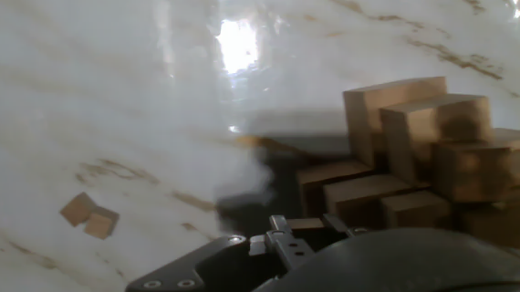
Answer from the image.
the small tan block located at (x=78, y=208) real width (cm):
2.9
